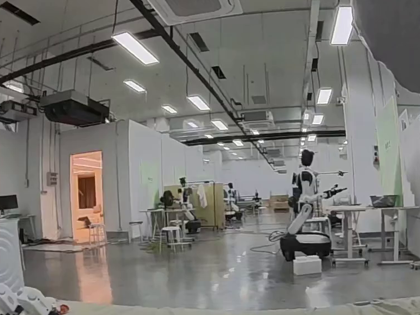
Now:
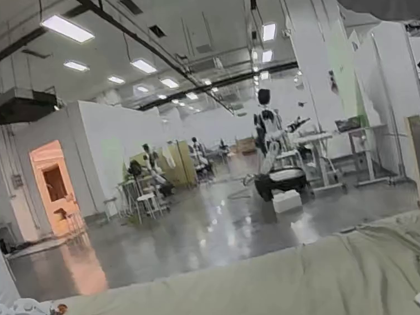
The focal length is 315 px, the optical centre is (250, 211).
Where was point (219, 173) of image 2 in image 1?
[247, 223]
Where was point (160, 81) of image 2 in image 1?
[211, 121]
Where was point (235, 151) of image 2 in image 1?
[267, 206]
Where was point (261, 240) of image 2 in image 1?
[272, 297]
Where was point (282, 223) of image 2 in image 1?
[298, 285]
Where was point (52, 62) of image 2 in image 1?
[113, 76]
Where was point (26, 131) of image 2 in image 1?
[72, 134]
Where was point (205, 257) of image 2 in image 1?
[214, 300]
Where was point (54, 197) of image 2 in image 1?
[82, 205]
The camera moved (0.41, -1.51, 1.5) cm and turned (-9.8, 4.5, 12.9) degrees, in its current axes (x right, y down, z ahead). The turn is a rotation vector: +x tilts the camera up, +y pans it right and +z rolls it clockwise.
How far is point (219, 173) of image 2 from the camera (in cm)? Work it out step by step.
Same point in image 1: (247, 223)
Lens distortion: small
Without the rotation = (247, 223) rotated by (9.8, -4.5, -12.9) degrees = (219, 172)
Shift in y = 172 − 173 = -1 px, too small to triangulate
Estimated depth ≈ 782.1 cm
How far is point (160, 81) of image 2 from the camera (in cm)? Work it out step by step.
Same point in image 1: (211, 121)
Lens distortion: too large to triangulate
Estimated depth ≈ 760.3 cm
